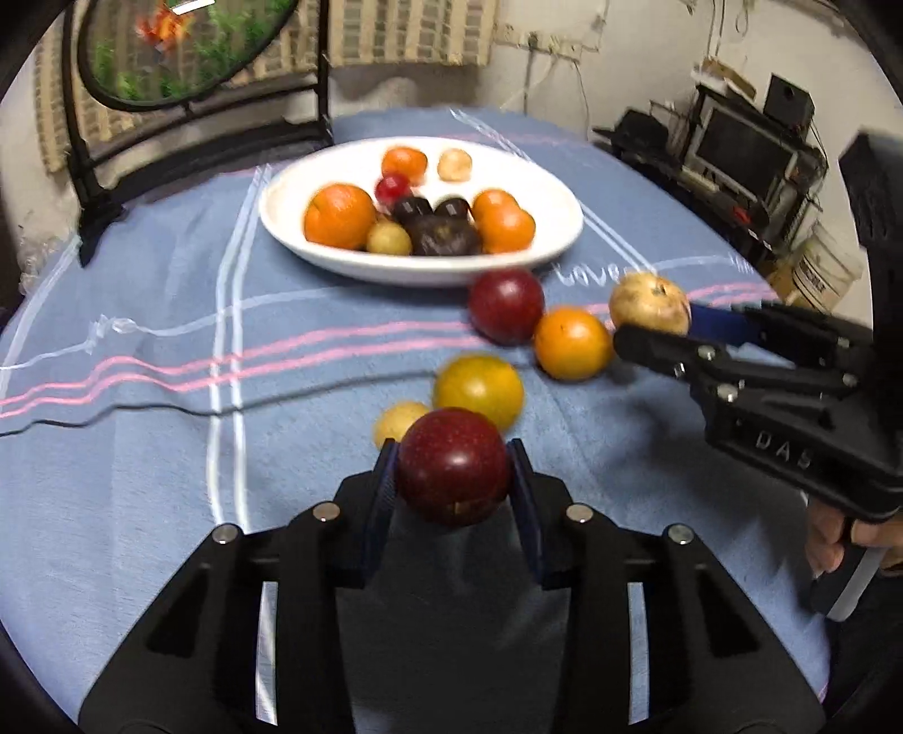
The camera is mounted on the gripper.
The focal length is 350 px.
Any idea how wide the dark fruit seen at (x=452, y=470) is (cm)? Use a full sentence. The dark fruit seen at (x=452, y=470) is roughly 3.4 centimeters across.
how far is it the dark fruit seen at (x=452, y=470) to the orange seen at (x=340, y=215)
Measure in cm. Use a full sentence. Measured in 3D, the distance from the dark fruit seen at (x=452, y=470) to the orange seen at (x=340, y=215) is 14.5 centimeters.
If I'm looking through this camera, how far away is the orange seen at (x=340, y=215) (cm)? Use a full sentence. Relative to the camera, the orange seen at (x=340, y=215) sits at a depth of 16.9 centimeters.
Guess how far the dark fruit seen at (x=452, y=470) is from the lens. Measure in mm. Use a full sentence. Relative to the camera, the dark fruit seen at (x=452, y=470) sits at a depth of 92 millimeters.
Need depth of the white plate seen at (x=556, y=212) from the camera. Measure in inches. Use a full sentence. Along the camera's viewing axis, the white plate seen at (x=556, y=212) is 10.2 inches out.
